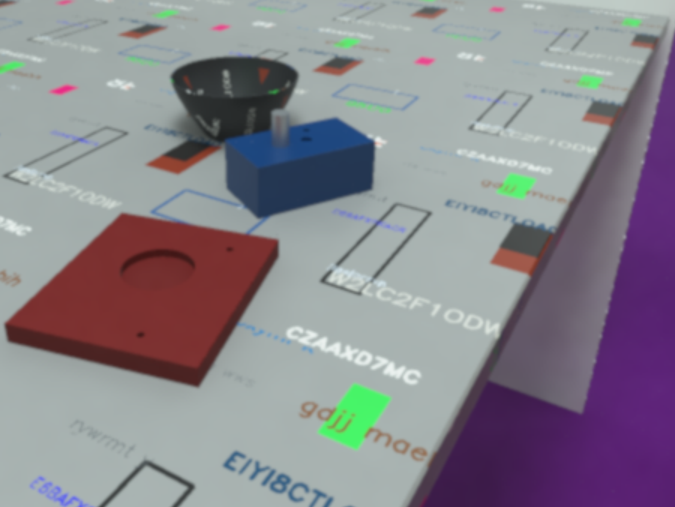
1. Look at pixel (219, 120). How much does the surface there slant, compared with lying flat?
61°
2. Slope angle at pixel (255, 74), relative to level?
66°
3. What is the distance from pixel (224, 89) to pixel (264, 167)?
8.9 inches
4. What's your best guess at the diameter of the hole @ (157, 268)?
2.0 inches
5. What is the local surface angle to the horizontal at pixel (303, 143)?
1°
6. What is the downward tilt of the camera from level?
32°
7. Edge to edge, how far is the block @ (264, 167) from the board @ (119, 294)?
1.8 inches
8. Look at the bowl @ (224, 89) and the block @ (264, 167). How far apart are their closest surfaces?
2.0 inches
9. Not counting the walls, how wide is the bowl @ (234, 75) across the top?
4.7 inches
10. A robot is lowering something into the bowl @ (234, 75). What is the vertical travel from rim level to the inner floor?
2.0 inches
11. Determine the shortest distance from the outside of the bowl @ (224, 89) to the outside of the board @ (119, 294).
6.0 inches
